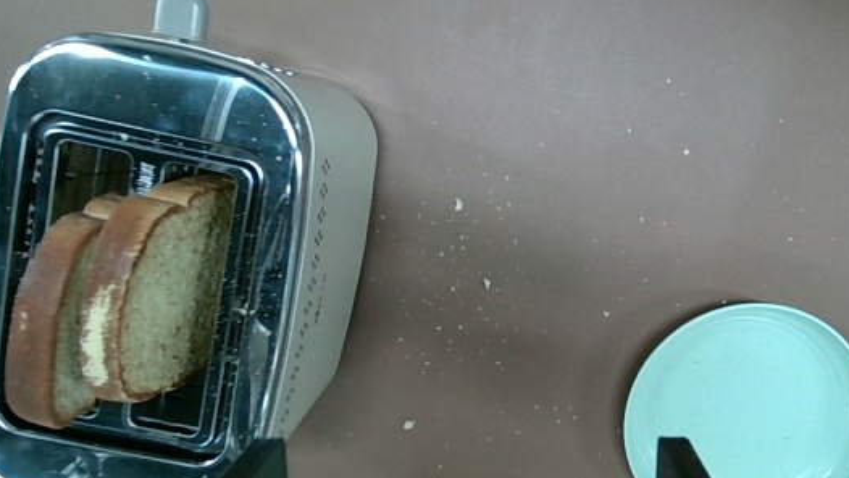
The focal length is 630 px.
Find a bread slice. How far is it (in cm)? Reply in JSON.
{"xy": [155, 275], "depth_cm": 28.2}
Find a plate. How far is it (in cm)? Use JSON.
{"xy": [761, 383], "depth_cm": 50.5}
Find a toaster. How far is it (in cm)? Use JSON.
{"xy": [123, 113], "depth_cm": 29.7}
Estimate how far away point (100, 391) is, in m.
0.279
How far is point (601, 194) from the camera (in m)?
0.490
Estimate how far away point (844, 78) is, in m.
0.481
